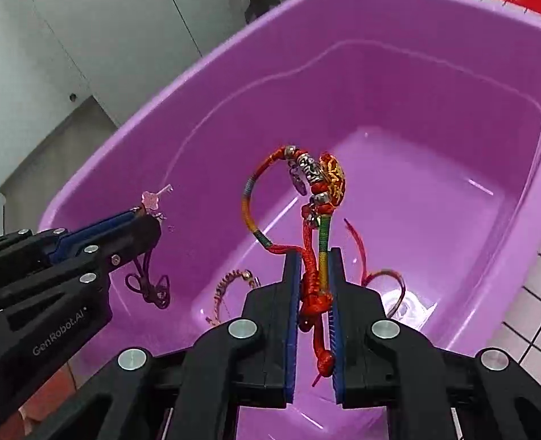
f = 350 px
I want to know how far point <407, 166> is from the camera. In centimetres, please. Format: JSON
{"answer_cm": 35.8}
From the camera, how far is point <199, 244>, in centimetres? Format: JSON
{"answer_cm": 33.2}
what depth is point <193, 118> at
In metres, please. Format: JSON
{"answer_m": 0.267}
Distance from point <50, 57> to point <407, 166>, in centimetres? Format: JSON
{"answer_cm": 203.1}
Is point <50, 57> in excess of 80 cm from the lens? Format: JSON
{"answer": true}
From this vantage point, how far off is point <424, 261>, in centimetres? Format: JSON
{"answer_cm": 30.2}
